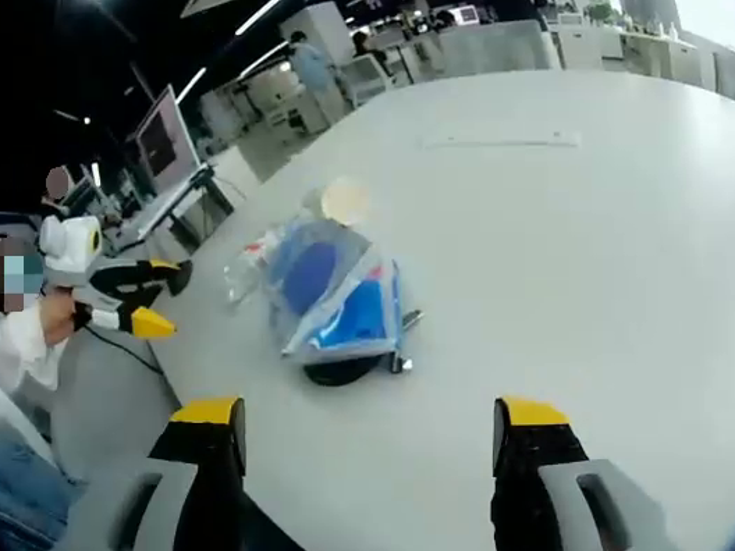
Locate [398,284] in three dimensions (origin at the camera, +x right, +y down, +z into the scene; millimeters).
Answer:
(32, 9, 298)

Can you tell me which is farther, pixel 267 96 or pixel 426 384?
pixel 267 96

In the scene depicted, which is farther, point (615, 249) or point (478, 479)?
point (615, 249)

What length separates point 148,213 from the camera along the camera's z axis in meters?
0.627

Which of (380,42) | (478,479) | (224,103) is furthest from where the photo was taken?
(224,103)

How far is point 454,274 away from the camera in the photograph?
279 mm

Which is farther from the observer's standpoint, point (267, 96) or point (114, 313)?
point (267, 96)

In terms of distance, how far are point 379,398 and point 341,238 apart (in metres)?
0.145

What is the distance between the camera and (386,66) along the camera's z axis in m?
2.456

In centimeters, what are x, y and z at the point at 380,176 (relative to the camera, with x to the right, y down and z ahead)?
(2.3, -17.3, 49.1)

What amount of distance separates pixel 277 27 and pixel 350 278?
19.850 ft

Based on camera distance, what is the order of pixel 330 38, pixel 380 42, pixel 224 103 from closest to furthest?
pixel 380 42 < pixel 330 38 < pixel 224 103

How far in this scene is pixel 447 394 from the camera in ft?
0.664

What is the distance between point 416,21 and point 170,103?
3538 mm

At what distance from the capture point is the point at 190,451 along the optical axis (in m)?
0.061

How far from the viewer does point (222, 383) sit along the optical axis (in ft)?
0.991

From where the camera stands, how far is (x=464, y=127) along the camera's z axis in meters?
0.510

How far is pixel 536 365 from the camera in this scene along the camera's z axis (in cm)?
18.6

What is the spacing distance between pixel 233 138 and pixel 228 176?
3.623 meters

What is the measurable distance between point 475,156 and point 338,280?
0.333 m

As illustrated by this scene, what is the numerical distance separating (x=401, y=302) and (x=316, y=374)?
10.6cm

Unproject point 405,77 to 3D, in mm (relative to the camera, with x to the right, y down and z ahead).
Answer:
(466, -2366, 2915)

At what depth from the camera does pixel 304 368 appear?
254mm
